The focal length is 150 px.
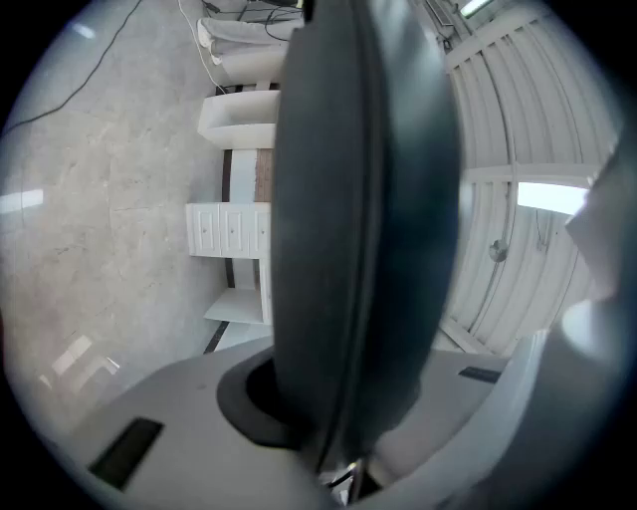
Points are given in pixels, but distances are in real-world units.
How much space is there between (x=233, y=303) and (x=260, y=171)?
4.359 feet

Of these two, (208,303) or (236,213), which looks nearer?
(236,213)

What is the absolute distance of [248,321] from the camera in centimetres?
114.0

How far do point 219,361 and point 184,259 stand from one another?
1213mm

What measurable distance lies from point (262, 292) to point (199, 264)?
593mm

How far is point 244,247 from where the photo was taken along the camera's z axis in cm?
94.8

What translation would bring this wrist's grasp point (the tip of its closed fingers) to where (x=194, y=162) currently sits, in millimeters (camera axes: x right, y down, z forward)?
(-928, -734, 720)

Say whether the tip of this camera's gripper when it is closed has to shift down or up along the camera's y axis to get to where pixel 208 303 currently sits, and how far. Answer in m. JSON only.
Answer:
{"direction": "down", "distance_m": 0.402}

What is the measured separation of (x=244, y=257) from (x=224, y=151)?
1153mm

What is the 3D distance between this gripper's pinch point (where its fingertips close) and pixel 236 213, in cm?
98.8

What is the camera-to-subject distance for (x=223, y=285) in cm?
145.5

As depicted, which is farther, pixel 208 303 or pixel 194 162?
pixel 208 303

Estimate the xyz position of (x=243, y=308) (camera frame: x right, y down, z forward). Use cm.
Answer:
(-70.2, 51.4, 128.6)

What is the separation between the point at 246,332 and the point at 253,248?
45.84 inches

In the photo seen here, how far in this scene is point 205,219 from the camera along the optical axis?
0.864m

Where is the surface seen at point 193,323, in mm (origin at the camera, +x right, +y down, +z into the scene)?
(-992, 555, 933)

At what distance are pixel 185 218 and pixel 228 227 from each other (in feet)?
1.161

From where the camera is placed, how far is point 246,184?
4.366ft

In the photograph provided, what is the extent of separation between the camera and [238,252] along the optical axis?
0.953 metres

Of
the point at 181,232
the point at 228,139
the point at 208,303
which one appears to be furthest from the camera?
the point at 208,303

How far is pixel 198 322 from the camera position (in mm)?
1001

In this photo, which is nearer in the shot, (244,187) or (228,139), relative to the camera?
(228,139)

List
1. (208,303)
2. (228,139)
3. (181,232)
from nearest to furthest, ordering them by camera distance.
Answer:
(181,232) → (228,139) → (208,303)

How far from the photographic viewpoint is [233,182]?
4.268 ft

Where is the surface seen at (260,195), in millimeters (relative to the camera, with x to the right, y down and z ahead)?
(-572, -578, 1383)

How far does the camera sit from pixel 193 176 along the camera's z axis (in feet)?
2.806
